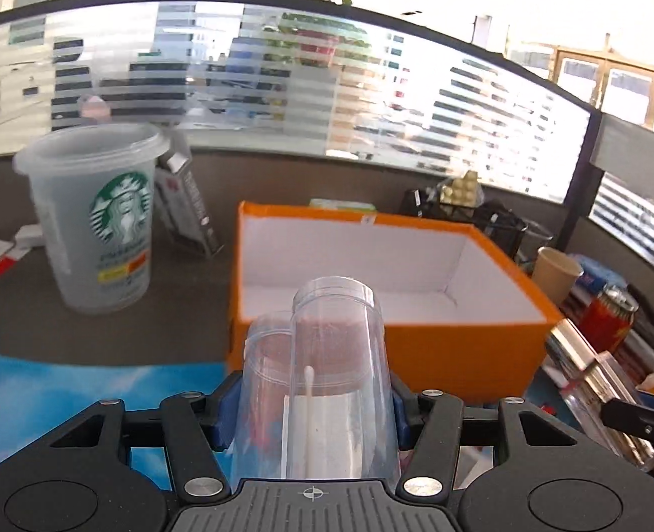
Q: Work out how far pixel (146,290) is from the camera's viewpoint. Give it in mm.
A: 391 mm
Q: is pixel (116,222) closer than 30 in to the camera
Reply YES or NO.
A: YES
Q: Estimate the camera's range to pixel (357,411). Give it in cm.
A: 9.9 cm
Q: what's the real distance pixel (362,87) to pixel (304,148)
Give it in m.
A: 0.118 m
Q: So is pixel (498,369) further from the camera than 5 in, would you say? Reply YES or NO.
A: YES
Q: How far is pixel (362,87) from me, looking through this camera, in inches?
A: 18.6 in
